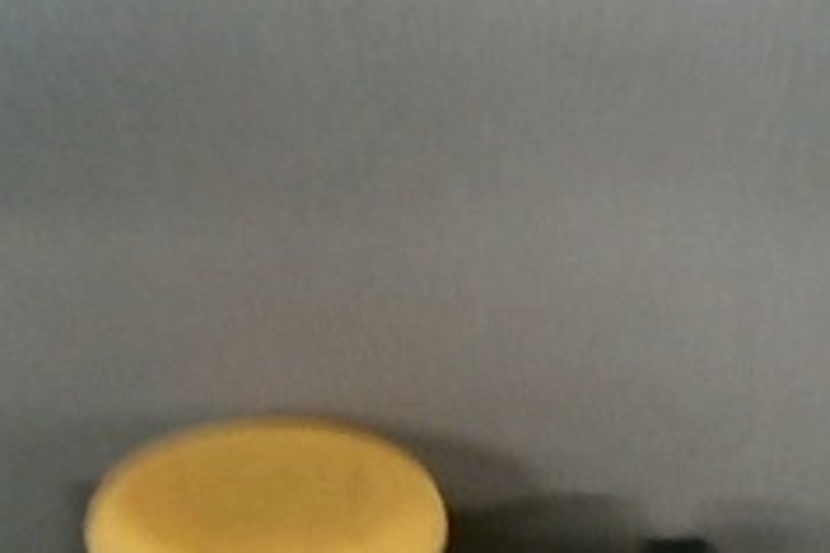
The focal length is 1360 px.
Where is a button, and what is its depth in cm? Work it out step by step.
Pixel: (264, 540)
Edges: (85, 532), (446, 532)
Span in the image = 446 - 85 = 361 px
Actual span ≈ 3.9 cm
Depth = focal length · actual span / span in the image = 1360 · 3.9 / 361 = 14.7 cm
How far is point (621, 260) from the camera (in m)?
0.156
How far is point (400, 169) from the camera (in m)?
0.157
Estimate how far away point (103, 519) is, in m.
0.148
